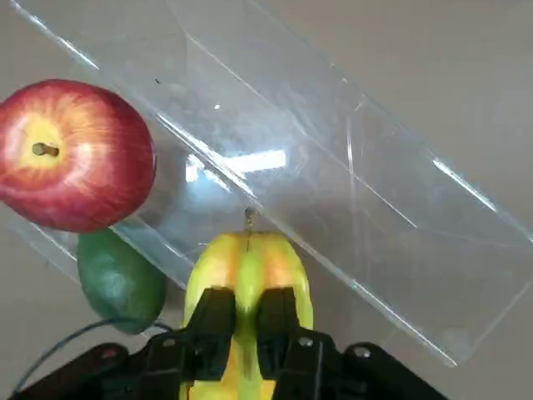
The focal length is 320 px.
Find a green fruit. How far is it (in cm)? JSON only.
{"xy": [122, 282], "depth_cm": 22.6}
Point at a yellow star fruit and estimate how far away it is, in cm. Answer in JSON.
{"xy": [249, 258], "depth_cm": 14.8}
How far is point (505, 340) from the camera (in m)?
0.31
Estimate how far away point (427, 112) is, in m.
0.30
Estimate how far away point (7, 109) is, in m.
0.15
